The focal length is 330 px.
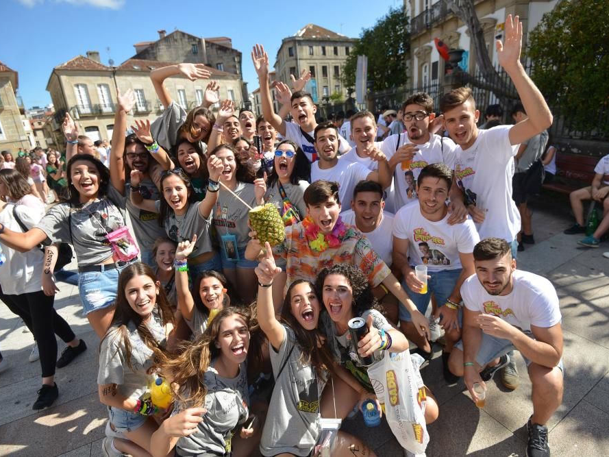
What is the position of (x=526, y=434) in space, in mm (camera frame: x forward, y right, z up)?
(2320, 1529, -1417)

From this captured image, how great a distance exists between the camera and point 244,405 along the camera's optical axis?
2.33 metres

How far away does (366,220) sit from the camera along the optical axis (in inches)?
120

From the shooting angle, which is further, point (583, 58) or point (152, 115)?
point (152, 115)

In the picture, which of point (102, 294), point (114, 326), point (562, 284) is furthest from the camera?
point (562, 284)

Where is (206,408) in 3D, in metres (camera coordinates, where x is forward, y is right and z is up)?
(2.17, -0.64, -1.17)

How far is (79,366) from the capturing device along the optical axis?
3601mm

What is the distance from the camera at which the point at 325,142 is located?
3.30m

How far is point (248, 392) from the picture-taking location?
8.27ft

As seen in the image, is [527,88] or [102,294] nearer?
[527,88]

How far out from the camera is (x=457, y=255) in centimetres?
289

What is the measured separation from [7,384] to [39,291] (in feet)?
4.23

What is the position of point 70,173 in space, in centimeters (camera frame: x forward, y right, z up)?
(285, -202, 47)

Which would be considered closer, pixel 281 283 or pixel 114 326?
pixel 114 326

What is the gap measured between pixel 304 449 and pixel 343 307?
96cm

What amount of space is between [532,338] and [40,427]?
13.4 ft

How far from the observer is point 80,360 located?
146 inches

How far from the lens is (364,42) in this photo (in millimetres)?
22339

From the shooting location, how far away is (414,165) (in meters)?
3.29

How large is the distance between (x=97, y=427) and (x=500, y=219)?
390 centimetres

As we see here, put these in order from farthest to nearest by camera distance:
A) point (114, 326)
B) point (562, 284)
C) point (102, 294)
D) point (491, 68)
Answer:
point (491, 68) > point (562, 284) > point (102, 294) > point (114, 326)

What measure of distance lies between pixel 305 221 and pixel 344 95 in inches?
1903

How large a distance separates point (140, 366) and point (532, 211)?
23.2 ft
